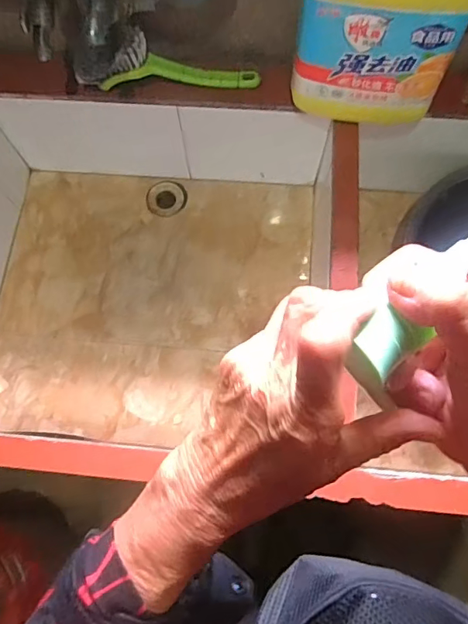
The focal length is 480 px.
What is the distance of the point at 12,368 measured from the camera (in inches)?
29.69

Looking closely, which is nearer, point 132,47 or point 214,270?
point 132,47

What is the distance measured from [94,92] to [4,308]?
14.50 inches

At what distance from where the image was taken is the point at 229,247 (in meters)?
0.80

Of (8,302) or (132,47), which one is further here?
(8,302)

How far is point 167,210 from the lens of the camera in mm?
831

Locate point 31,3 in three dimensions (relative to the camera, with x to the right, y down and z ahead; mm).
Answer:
(-225, -343, 537)

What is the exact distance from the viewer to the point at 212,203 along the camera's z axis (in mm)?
831

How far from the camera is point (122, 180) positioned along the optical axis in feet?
2.81

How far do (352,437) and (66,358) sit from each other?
617 mm

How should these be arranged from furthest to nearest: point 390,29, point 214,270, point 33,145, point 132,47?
point 33,145 → point 214,270 → point 132,47 → point 390,29

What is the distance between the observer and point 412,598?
335 mm

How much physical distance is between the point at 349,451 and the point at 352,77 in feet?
1.65

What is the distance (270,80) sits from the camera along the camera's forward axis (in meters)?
0.72

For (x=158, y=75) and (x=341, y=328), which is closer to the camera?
(x=341, y=328)

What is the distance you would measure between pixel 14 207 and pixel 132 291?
26.4cm

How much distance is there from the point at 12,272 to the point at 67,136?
0.31 metres

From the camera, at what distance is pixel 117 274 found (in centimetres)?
79.7

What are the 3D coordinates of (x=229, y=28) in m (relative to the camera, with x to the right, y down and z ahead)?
(-0.006, -0.391, 0.667)

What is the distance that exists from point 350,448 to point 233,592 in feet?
0.42

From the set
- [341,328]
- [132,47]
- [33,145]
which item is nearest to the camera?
[341,328]

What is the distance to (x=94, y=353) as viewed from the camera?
75.4 cm

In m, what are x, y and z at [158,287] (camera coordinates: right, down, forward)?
(-0.122, -0.039, 0.779)
